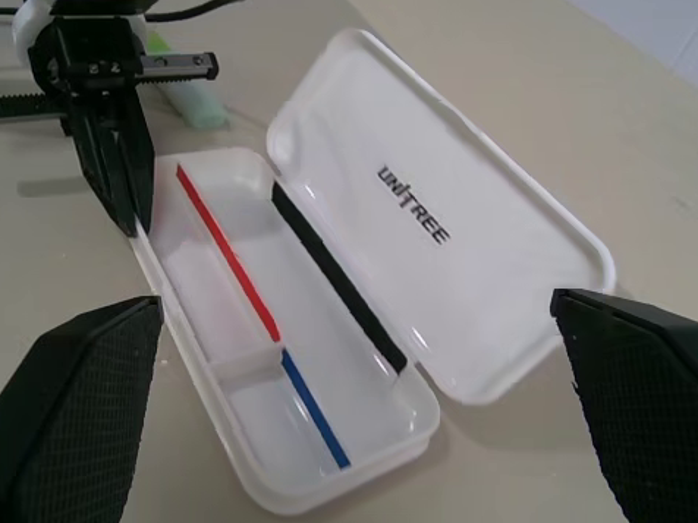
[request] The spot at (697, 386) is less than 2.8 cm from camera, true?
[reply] Nope
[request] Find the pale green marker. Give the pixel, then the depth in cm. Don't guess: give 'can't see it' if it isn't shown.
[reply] (186, 93), 39.9 cm
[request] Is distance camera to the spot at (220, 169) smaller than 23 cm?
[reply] Nope
